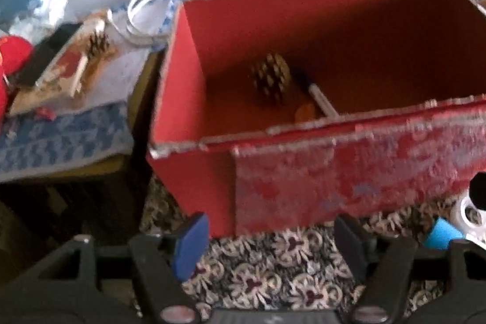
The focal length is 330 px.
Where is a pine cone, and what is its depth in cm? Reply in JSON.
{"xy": [270, 79], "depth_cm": 32.6}
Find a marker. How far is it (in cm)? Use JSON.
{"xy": [317, 97], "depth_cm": 34.5}
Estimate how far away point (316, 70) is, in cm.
37.6
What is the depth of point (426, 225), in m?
0.261
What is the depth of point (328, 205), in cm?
24.3
